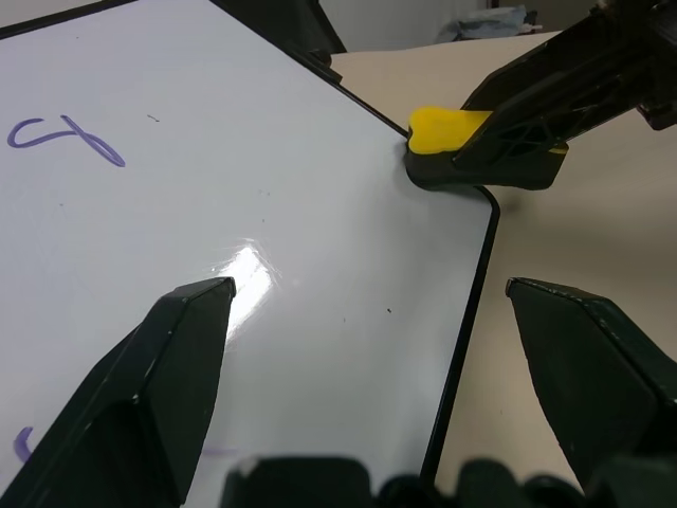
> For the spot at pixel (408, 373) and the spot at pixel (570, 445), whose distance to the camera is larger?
spot at pixel (408, 373)
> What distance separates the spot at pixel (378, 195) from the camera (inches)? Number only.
7.4
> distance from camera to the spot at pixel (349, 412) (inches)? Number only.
5.0
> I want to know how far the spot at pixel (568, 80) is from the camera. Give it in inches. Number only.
5.8
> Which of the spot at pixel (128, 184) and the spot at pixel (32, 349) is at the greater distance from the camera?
spot at pixel (128, 184)
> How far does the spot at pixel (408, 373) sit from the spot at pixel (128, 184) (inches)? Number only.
4.5
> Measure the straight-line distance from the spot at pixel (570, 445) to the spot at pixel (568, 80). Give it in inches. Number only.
5.1
